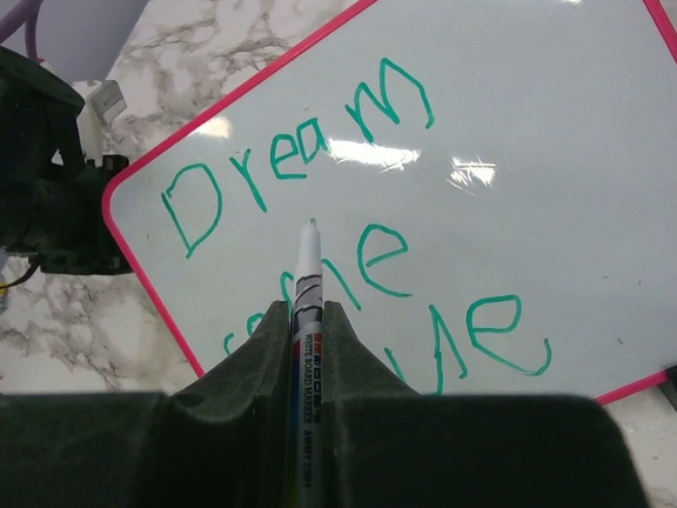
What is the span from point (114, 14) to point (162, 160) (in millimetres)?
562

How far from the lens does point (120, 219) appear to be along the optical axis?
0.317 meters

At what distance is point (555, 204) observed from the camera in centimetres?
26.6

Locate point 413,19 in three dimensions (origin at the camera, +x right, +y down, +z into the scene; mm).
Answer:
(43, -134, 263)

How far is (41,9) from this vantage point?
2.050 feet

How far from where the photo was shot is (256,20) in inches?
22.40

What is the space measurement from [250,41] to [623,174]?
458mm

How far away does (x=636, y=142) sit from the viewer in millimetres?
256

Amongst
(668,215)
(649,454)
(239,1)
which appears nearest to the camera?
(668,215)

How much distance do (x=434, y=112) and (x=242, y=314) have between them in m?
0.176

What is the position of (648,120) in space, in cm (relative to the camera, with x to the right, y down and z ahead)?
(17.0, -7.3, 25.3)

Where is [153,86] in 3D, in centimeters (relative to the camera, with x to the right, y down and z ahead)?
(-25.1, -22.6, 61.4)

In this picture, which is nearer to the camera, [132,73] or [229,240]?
[229,240]

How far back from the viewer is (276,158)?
286 mm

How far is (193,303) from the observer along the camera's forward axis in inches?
12.49

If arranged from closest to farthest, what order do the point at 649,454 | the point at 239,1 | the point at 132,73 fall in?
1. the point at 649,454
2. the point at 239,1
3. the point at 132,73

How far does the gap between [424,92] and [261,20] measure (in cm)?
38.6

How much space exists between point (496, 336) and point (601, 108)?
14.2cm

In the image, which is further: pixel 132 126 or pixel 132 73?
pixel 132 73

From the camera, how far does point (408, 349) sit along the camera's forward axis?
28.7 cm

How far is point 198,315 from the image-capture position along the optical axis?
0.318 meters

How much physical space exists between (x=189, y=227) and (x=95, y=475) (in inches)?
11.34

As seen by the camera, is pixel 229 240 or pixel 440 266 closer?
pixel 440 266
